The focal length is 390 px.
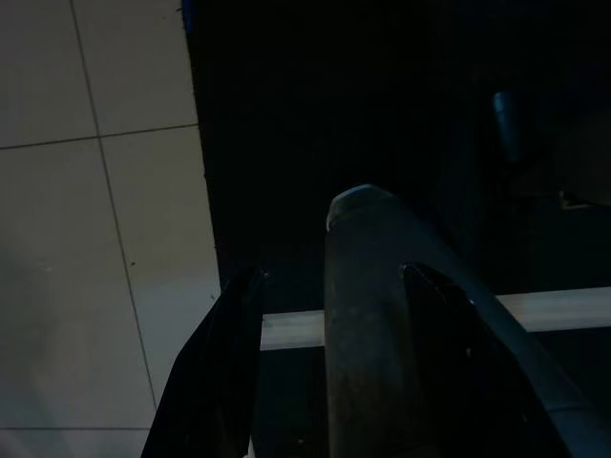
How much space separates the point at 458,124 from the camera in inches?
19.07

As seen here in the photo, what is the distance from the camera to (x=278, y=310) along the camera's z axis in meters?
0.562

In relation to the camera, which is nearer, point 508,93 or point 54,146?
point 508,93

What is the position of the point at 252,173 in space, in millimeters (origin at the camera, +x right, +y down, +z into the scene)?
(-76, -72, 527)

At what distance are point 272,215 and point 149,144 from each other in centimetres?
20.4

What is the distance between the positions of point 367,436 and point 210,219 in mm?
490

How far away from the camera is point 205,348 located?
0.074 m

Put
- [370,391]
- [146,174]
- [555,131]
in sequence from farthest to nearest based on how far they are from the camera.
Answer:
[146,174] → [555,131] → [370,391]

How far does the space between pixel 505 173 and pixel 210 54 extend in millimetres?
394

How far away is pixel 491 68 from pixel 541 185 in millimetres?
152

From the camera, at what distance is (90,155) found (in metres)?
0.578

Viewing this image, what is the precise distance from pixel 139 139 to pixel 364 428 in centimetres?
55.3

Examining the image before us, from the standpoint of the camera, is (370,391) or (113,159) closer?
(370,391)

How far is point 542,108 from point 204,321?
51.3 centimetres

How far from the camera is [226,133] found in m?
0.522

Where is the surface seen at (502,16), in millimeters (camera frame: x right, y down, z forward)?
(227, -246, 461)

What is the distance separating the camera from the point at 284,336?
570 mm

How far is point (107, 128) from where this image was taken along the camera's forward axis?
0.565 meters

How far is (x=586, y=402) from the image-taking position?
0.338 ft

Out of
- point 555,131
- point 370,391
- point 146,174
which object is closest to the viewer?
point 370,391

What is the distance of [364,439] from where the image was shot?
96mm

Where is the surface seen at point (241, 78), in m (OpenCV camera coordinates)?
(-0.087, -0.188, 0.500)
